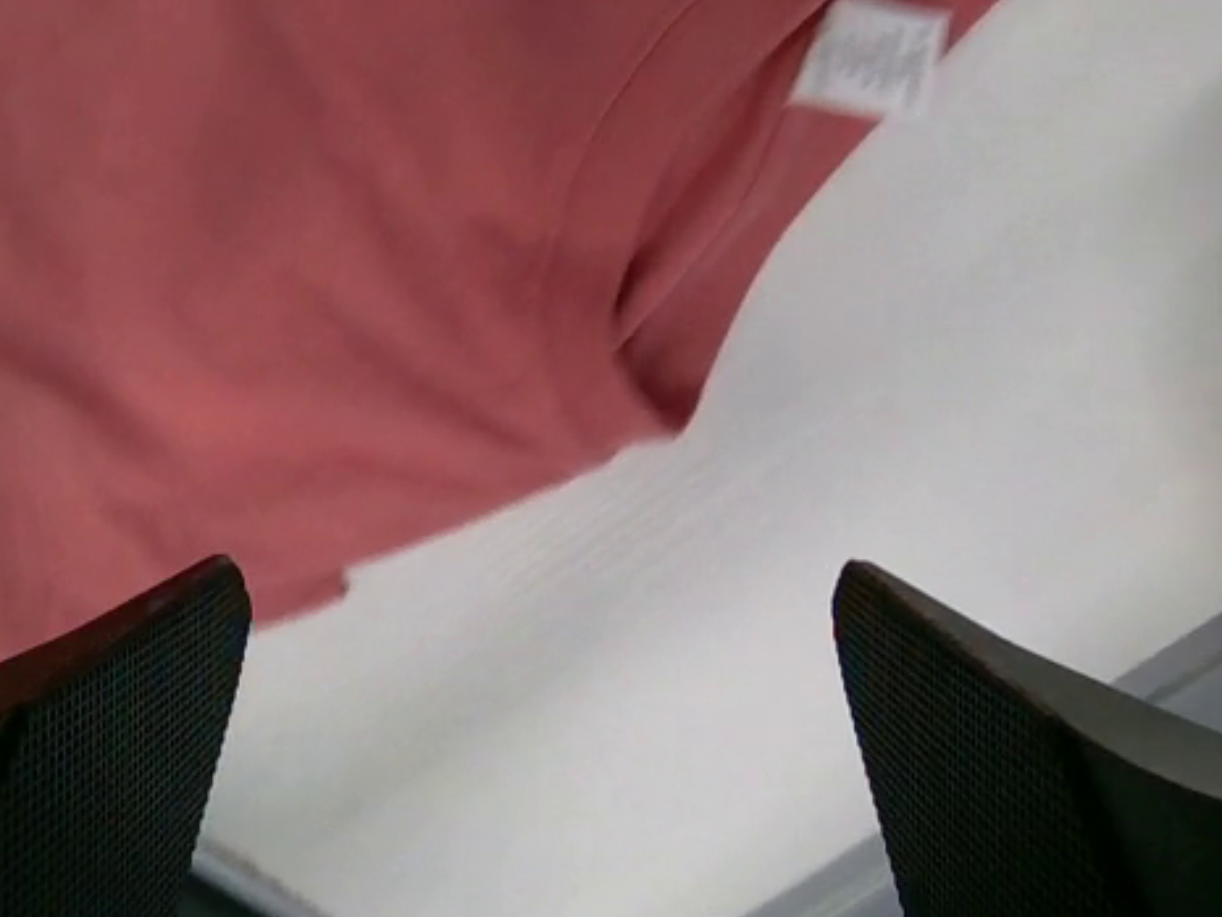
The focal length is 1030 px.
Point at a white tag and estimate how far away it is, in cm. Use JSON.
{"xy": [871, 53], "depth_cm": 25.0}
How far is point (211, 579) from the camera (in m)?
0.13
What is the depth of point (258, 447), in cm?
28.3
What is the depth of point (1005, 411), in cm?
31.5
